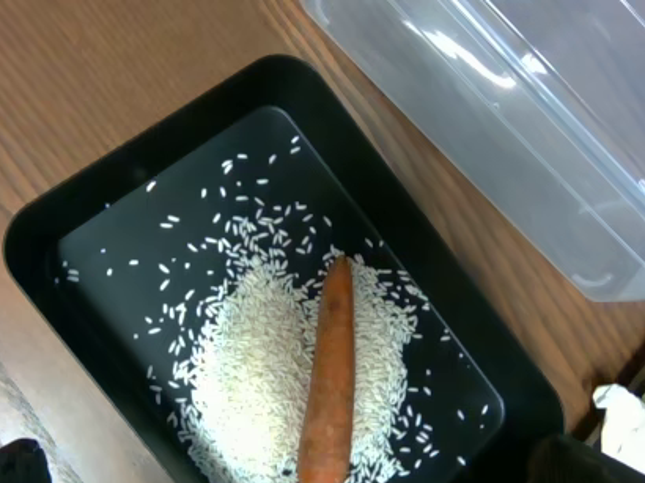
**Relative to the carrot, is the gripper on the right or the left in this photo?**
left

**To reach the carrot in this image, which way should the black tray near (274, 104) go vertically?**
down

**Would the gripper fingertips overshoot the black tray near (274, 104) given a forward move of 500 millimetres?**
yes

